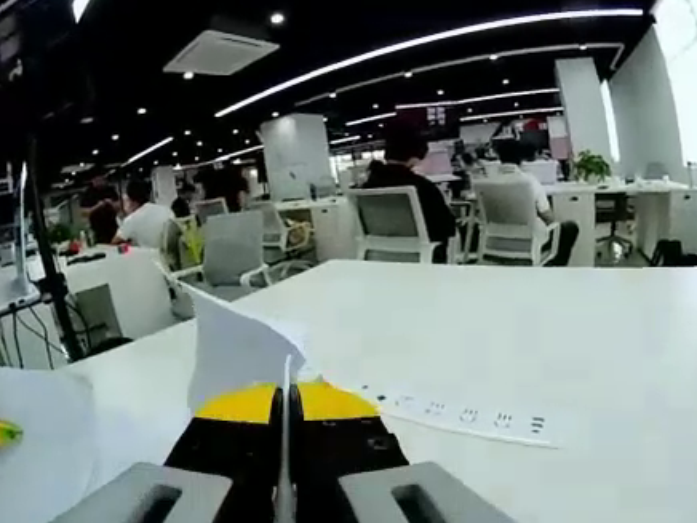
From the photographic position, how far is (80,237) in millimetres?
2348

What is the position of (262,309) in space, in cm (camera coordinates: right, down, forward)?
(-19.5, 11.3, 75.8)

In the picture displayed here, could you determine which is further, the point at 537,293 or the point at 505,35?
the point at 505,35

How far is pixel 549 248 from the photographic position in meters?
2.091

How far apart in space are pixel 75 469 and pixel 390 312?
0.595 meters

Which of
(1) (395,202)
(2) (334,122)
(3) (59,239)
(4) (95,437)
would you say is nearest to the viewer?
(4) (95,437)

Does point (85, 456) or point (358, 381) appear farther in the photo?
point (358, 381)

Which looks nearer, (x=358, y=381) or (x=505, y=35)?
(x=358, y=381)

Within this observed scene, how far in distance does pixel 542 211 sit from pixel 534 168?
1.350 m

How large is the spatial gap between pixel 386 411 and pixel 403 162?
1.702 m

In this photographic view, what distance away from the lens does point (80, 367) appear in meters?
0.469

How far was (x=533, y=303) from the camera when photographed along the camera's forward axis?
0.600 m

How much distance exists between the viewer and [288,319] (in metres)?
0.691

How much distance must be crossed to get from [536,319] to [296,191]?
18.048ft

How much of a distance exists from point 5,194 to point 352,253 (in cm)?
458.9

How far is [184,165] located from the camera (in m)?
4.987

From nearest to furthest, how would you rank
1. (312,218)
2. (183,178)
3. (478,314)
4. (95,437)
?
(95,437), (478,314), (312,218), (183,178)

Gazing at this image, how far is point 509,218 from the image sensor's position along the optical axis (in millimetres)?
2104

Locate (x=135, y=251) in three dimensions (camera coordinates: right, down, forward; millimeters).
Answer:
(-1344, -41, 1833)

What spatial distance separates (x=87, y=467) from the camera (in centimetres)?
24.2

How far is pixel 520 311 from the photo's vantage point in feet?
1.898

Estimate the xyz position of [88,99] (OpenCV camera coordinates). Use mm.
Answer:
(-516, -328, 474)

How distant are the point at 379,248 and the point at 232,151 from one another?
447.6 centimetres
